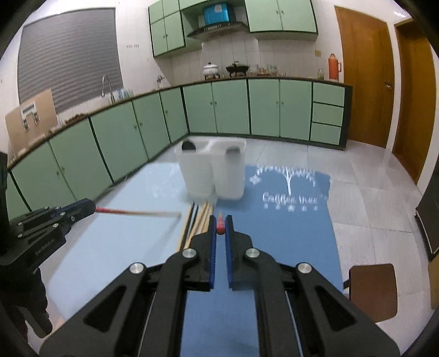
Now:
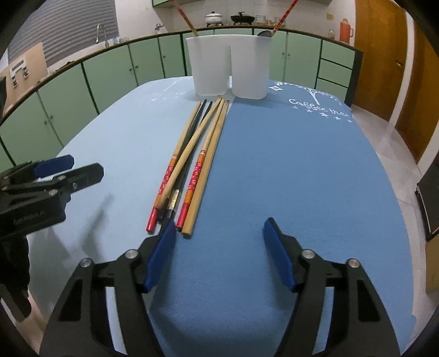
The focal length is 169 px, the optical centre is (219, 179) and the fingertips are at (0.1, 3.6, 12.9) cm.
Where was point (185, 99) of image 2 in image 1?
[180, 200]
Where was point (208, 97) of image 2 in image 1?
[196, 199]
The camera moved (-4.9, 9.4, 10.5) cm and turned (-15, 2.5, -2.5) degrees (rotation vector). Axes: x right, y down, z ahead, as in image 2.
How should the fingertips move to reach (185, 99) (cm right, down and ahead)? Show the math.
In image 1: (180, 200)
Lens distortion: too large to triangulate
Depth ≈ 29.3 cm
Right of the camera ≈ -6.6 cm
Down from the camera ≈ -15.4 cm
Offset = (right, down, depth) - fingertips = (-6.6, -15.4, 29.3) - (0.1, 3.6, 12.9) = (-6.7, -19.0, 16.4) cm
Between the fingers? no
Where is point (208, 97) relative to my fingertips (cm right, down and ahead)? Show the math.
In image 1: (196, 199)
Lens distortion: too large to triangulate
Depth ≈ 29.1 cm
Right of the camera ≈ -2.2 cm
Down from the camera ≈ -15.4 cm
Offset = (right, down, depth) - fingertips = (-2.2, -15.4, 29.1) - (0.1, 3.6, 12.9) = (-2.3, -19.0, 16.2) cm
Between the fingers? no
